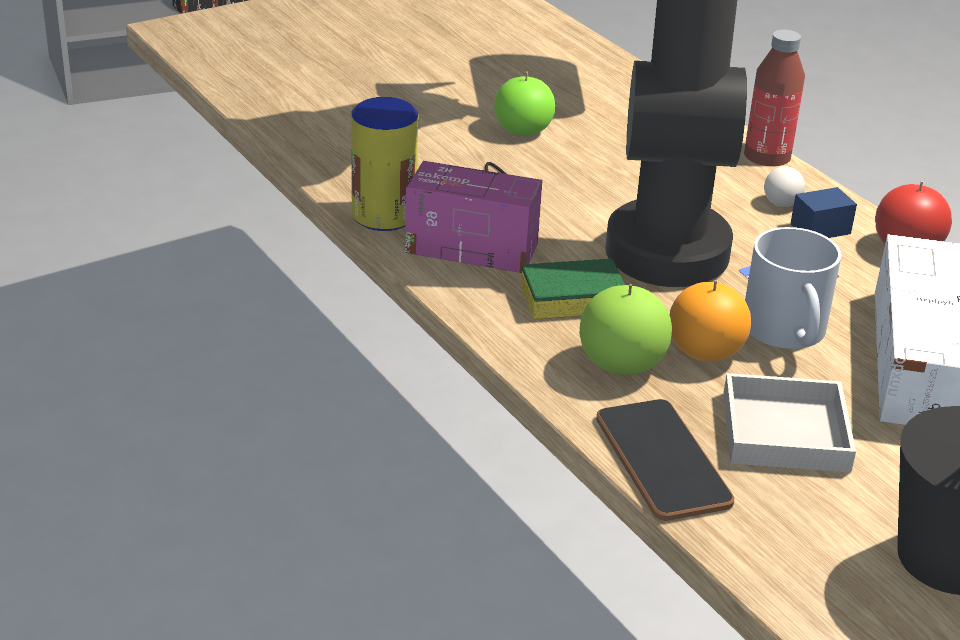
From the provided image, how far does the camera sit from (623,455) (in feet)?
4.249

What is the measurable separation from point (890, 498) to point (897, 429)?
9.6cm

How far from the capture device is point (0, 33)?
3389mm

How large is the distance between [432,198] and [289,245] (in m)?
1.238

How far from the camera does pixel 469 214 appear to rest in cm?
151.4

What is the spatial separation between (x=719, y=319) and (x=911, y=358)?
0.167 m

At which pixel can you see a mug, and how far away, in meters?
(791,294), 1.415 meters

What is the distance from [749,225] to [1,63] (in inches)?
83.48

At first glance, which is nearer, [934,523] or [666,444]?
[934,523]

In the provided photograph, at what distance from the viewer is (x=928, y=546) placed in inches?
45.98

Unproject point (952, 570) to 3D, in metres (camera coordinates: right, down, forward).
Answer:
(0.352, 0.187, 1.169)

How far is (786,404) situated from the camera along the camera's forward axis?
137.1 cm

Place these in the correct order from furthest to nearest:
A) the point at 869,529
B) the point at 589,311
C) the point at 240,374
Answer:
the point at 240,374
the point at 589,311
the point at 869,529

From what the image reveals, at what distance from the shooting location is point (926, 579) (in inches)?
46.83

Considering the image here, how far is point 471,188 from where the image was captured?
1.519 meters

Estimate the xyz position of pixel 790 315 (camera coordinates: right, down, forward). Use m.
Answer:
(0.283, -0.004, 1.427)

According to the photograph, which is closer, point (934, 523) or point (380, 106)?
point (934, 523)

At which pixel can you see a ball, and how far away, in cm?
(783, 186), 163.8 cm

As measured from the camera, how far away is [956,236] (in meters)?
2.841
